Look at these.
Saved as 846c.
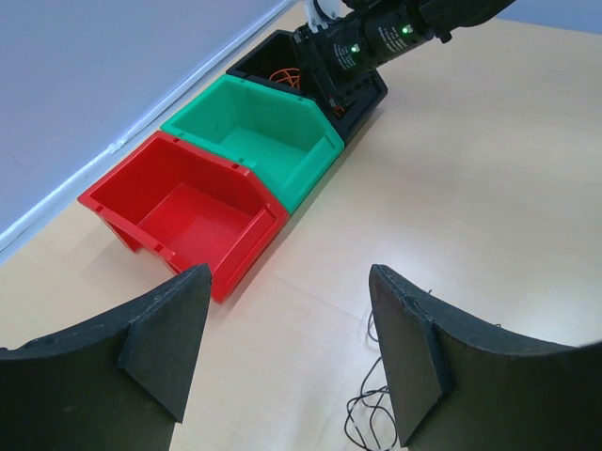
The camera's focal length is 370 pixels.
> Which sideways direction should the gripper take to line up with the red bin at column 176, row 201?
left
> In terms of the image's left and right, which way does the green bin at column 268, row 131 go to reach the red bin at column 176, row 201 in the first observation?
left
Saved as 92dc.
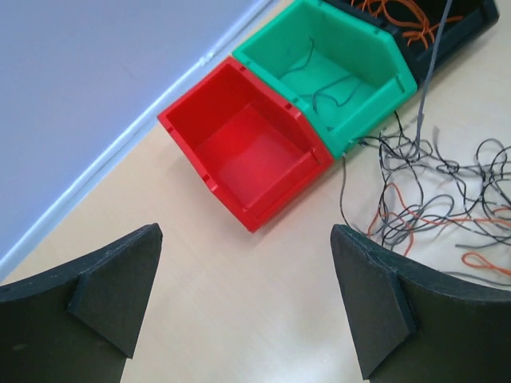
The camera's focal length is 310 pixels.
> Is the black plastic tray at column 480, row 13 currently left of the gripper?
nope
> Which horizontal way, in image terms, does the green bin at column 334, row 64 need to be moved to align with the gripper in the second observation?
left
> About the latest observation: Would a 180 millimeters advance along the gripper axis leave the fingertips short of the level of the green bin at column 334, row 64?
yep
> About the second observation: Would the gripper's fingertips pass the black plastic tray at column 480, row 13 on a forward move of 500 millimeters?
yep
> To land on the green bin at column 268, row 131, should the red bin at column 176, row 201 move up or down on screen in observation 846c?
up
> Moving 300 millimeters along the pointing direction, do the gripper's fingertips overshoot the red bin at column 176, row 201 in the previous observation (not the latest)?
yep
